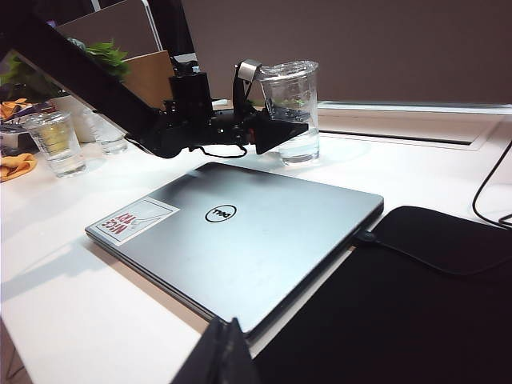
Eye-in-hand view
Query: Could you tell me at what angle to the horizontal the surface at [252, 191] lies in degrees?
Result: 0
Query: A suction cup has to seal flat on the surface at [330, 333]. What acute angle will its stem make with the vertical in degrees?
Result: 1
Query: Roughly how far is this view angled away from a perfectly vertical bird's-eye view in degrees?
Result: 64
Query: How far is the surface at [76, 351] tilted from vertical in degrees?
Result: 90
